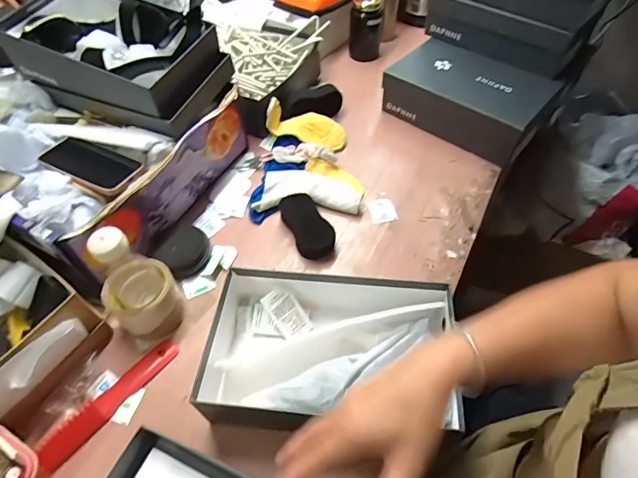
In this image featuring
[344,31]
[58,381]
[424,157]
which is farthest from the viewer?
[344,31]

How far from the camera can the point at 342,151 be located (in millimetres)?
816

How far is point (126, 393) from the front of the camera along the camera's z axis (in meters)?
0.553

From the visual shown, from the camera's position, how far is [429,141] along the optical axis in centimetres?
83.5

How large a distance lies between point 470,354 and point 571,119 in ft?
3.436

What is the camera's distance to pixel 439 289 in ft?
1.796

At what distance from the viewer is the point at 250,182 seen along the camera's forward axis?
2.540ft

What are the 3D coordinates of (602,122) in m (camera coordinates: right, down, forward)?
(0.661, -0.272, 0.949)

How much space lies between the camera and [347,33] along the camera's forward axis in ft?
3.210

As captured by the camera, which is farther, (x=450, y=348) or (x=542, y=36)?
(x=542, y=36)

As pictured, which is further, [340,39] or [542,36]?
[340,39]

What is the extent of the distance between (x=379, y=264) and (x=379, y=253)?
20mm

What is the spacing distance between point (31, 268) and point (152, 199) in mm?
186

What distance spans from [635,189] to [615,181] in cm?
3.9

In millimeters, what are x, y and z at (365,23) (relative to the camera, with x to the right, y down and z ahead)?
(110, -505, 944)

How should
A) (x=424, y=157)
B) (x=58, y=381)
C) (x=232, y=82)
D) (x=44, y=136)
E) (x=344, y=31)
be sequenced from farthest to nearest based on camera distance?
(x=344, y=31), (x=424, y=157), (x=232, y=82), (x=44, y=136), (x=58, y=381)

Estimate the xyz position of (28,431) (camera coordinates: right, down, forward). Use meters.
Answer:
(-0.352, 0.233, 0.518)

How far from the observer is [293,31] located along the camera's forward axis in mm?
908

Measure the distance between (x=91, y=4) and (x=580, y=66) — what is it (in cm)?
107.8

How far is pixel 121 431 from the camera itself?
0.534 m

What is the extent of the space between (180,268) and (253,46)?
511 mm

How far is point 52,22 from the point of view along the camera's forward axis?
66.5cm
